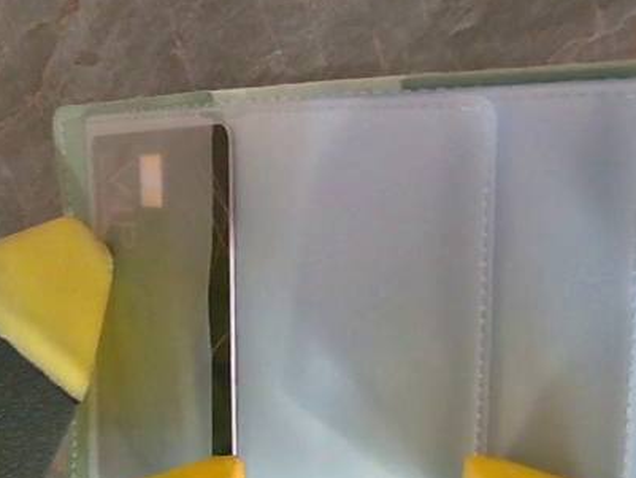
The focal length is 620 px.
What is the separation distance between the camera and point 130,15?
5.57 inches

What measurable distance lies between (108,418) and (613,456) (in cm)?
11.8

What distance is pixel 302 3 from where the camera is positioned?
0.366ft

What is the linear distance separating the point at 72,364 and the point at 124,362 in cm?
2.9

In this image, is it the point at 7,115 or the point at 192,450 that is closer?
the point at 192,450

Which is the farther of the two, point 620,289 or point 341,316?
point 341,316

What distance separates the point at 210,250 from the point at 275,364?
2.7cm

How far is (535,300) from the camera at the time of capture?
0.087 metres

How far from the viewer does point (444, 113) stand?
93 mm

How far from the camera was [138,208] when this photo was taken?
14.0 centimetres

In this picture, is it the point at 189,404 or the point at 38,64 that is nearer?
the point at 189,404

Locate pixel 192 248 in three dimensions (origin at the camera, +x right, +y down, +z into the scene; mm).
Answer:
(-26, 2, 129)

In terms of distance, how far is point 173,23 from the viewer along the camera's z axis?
0.133 m

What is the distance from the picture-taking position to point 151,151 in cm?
13.5

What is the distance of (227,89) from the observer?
4.96 inches

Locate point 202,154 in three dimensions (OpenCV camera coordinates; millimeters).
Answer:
(-23, -17, 125)
